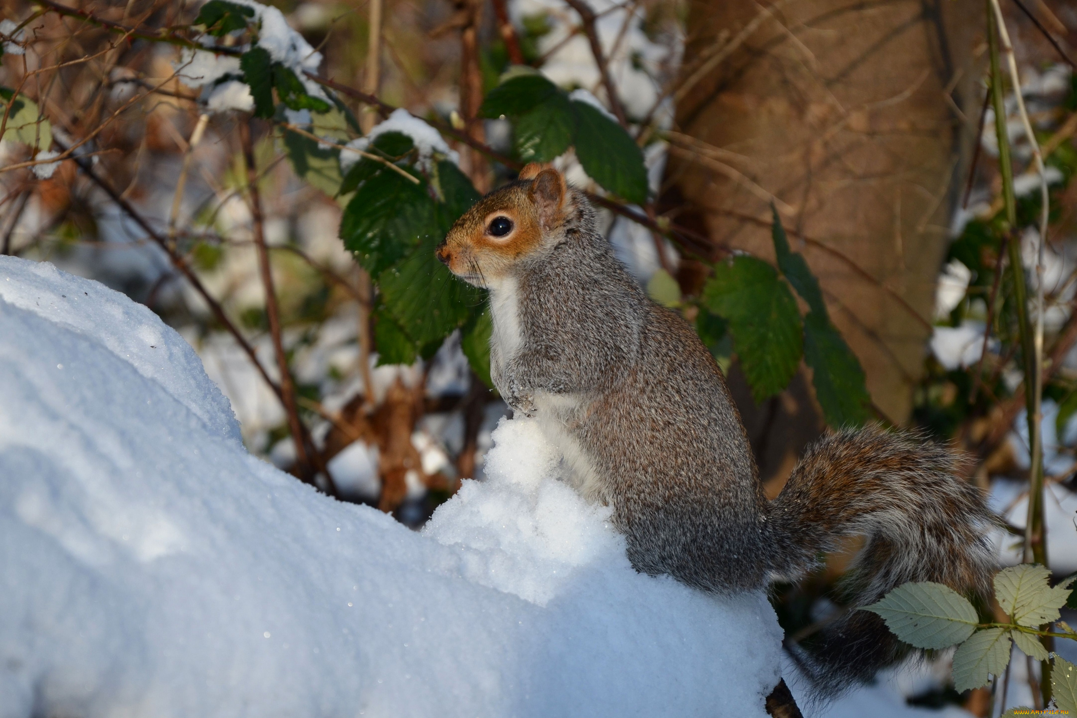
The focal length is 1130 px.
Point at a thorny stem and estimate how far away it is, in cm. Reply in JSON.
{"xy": [274, 306], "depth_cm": 70.5}
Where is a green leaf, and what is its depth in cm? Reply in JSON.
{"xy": [824, 343], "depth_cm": 54.9}
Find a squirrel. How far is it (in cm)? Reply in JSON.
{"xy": [699, 436], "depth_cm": 46.5}
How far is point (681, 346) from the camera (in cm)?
49.4
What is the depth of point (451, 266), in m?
0.509
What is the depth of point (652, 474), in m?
0.460
